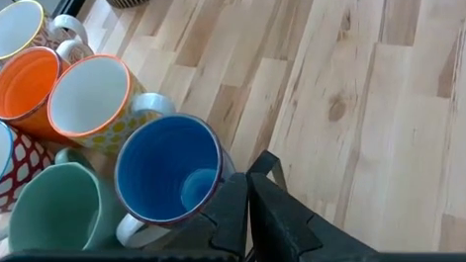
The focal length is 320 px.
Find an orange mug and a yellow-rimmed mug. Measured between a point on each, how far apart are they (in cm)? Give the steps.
Orange mug: at (20, 88), depth ≈ 34.1 cm
Yellow-rimmed mug: at (102, 104), depth ≈ 29.2 cm
Gap across the image ≈ 11.0 cm
Depth gap = 34.1 - 29.2 = 4.9 cm
Total distance = √(gap across the image² + depth gap²) = √(11.0² + 4.9²) = 12.0 cm
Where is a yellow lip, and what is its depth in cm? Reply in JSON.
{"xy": [27, 0], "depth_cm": 37.1}
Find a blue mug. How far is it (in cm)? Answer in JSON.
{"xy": [174, 163], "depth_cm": 30.4}
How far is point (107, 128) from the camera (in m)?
0.269
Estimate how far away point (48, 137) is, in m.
0.335
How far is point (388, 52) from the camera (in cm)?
38.4
